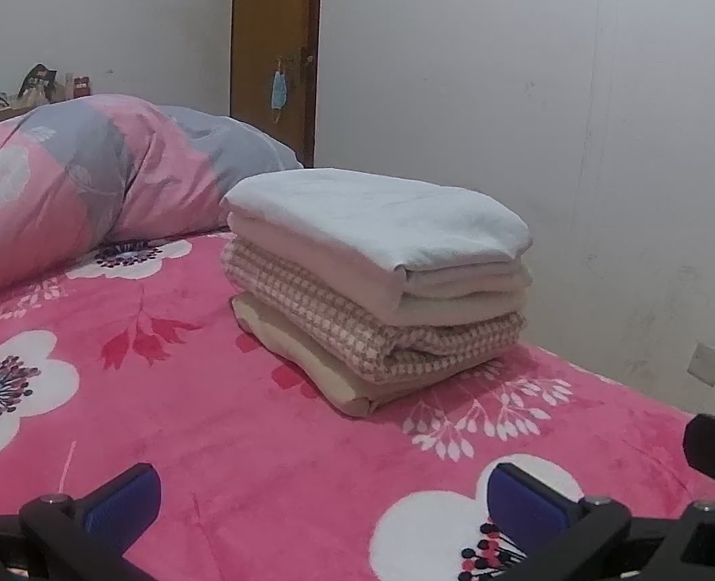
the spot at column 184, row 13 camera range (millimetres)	2324
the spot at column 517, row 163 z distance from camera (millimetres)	1361
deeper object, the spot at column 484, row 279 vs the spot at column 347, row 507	spot at column 484, row 279
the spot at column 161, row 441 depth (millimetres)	414
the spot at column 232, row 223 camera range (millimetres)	589
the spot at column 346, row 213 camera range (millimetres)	460
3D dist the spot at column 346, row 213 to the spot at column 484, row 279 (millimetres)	146
